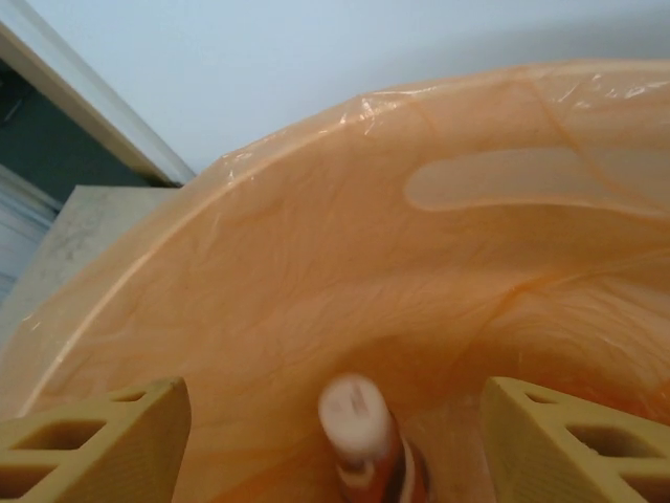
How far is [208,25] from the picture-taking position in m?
0.37

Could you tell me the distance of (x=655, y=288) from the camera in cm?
15.4

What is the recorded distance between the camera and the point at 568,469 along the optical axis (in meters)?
0.06

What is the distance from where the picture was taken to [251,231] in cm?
14.3

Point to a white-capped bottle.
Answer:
(362, 430)

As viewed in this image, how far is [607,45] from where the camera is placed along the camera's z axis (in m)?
0.28

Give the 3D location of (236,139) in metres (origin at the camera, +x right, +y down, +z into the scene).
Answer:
(-0.122, -0.137, 0.519)

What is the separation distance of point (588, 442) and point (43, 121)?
349.7 centimetres

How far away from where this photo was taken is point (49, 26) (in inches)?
17.00

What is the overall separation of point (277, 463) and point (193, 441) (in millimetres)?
67

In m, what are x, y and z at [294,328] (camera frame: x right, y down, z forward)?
(-0.017, 0.037, 0.190)

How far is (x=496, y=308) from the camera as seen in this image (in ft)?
0.73

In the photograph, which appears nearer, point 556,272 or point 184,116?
point 556,272

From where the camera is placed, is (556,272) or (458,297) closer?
(556,272)

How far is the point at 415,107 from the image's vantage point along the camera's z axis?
4.64 inches

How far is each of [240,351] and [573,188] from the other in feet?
0.46

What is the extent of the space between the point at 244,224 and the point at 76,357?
0.06 metres

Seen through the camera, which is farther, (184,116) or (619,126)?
(184,116)
